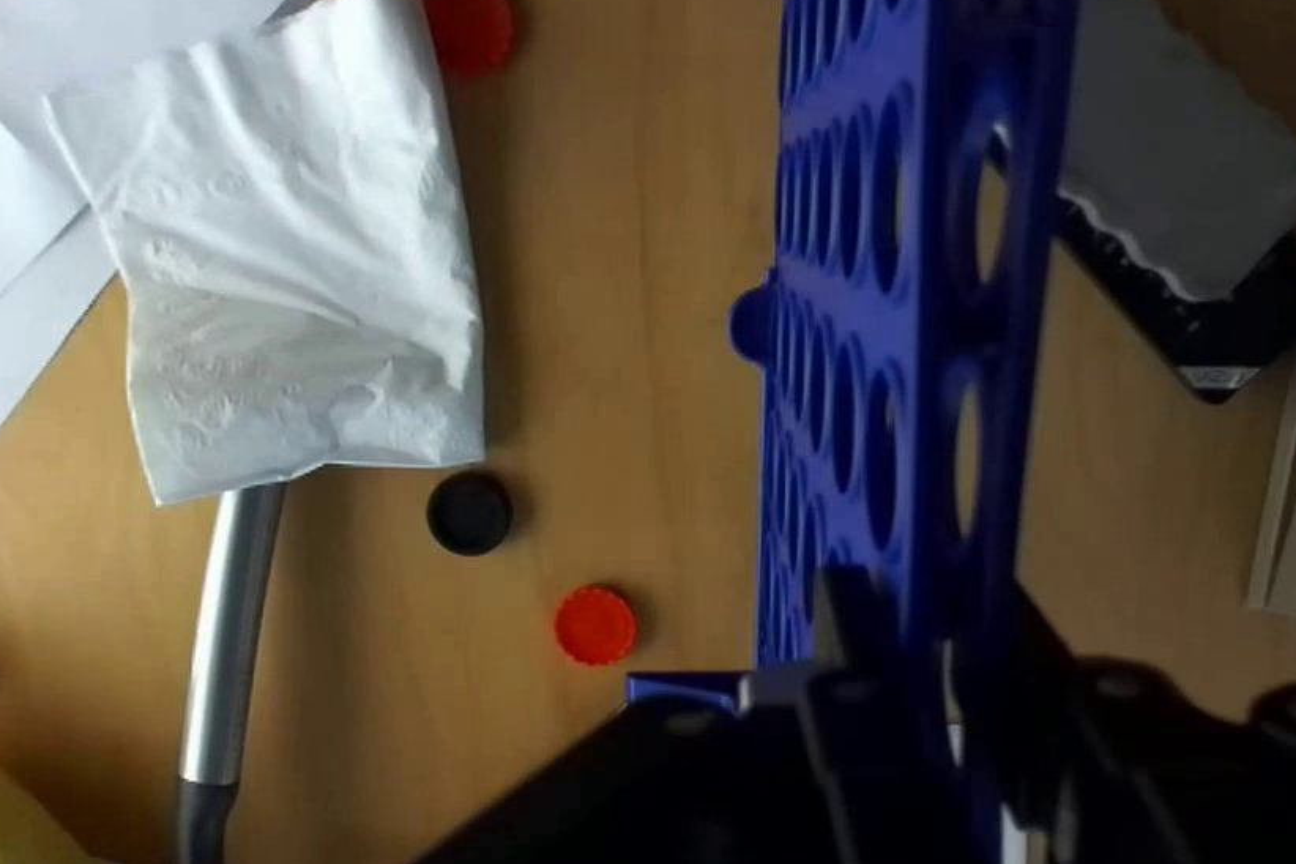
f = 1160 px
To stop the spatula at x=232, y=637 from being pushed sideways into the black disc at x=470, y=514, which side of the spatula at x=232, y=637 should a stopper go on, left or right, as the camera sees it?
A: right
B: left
A
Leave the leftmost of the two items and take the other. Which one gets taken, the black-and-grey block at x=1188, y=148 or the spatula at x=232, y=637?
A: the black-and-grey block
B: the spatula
A
